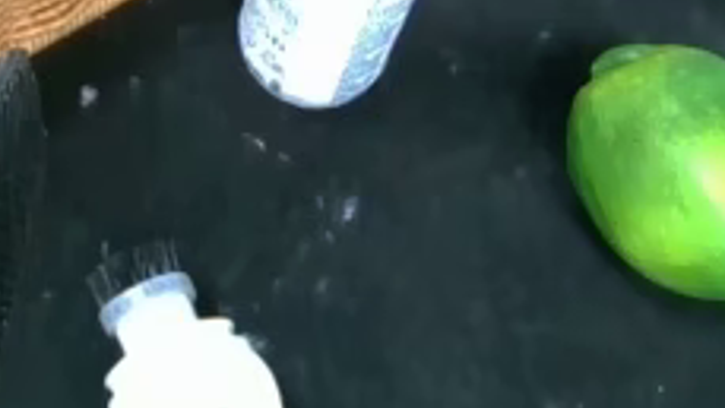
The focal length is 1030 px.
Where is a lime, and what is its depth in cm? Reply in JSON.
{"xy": [682, 166], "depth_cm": 29.4}
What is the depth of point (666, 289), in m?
0.335
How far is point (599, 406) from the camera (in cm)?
31.1
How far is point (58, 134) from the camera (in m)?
0.318
